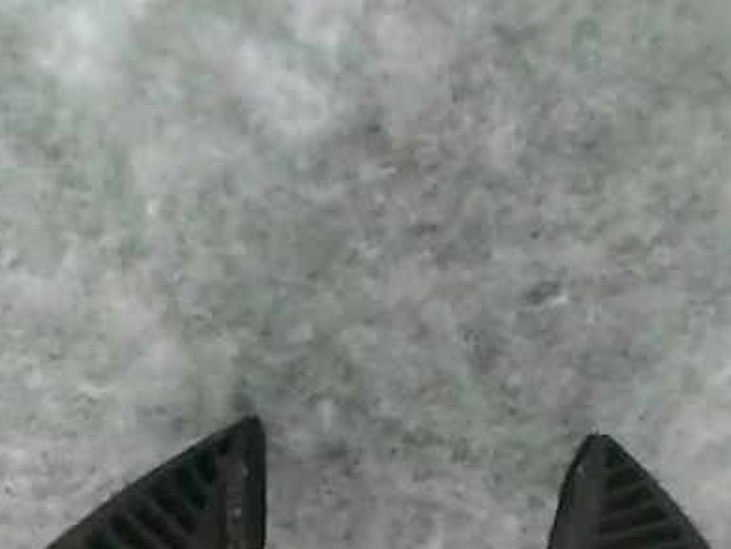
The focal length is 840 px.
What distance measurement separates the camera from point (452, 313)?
0.392ft

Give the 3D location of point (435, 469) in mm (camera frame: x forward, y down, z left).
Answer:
(124, 29, -10)

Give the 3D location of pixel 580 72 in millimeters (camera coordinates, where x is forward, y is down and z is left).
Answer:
(115, -27, -28)

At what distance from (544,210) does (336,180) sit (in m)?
0.03

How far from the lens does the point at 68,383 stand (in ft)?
0.38

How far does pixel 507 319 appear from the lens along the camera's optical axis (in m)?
0.12

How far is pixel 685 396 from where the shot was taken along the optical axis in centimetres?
12.5

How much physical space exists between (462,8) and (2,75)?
0.06 metres

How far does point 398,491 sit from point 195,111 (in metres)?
0.06

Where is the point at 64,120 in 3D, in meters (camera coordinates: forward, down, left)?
(0.110, -0.020, 0.039)

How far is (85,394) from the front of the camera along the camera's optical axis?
11.7cm

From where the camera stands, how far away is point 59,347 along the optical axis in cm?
11.5

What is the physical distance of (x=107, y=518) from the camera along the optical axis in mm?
97

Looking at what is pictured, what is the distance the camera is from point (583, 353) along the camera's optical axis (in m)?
0.12

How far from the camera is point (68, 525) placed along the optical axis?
0.394 ft

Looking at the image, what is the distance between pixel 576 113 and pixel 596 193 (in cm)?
1.1

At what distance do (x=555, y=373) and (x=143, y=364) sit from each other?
0.193 feet
